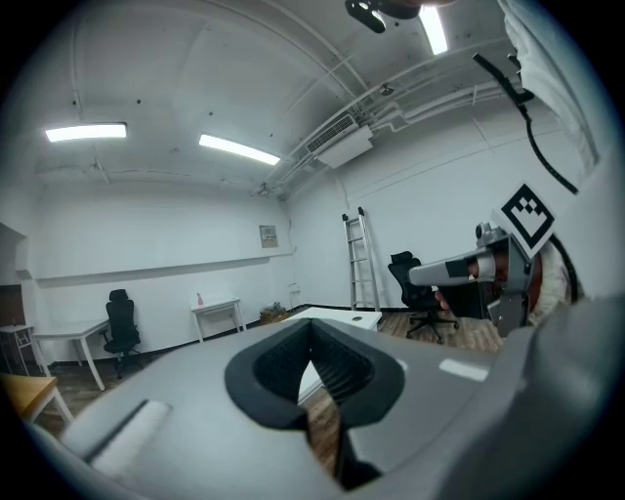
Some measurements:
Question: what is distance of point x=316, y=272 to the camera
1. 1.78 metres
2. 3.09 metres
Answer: 2

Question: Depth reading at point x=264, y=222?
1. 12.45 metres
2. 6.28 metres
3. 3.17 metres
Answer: 3

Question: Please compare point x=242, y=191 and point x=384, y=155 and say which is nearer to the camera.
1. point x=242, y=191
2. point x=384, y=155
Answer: 2

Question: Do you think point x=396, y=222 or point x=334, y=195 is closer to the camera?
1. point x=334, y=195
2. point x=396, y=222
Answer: 2

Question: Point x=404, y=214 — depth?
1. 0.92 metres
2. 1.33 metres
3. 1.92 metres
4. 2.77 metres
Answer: 3

